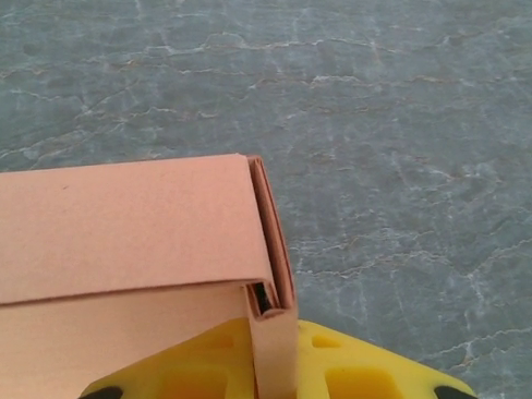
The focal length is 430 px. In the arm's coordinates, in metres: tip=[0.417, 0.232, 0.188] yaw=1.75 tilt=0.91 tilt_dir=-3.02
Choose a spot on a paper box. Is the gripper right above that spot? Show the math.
Paper box: at (65, 275)
Where the gripper would land: (278, 339)
Gap right in the image ≈ -0.036 m
Gap up in the image ≈ 0.007 m
Image right, in the arm's axes = (cos(yaw), sin(yaw)) = (cos(1.75), sin(1.75)) = (-0.178, 0.984)
Image up, in the arm's axes = (-sin(yaw), cos(yaw)) = (-0.984, -0.178)
Move = gap right × image right + gap up × image up = -0.036 × (-0.178, 0.984) + 0.007 × (-0.984, -0.178) = (0.000, -0.037) m
Goal = tip + move = (0.417, 0.232) + (0.000, -0.037) = (0.417, 0.195) m
Distance to move = √(0.000² + (-0.037)²) = 0.037 m
Lined up (within 0.02 m)? 0.037 ≥ 0.02, so no
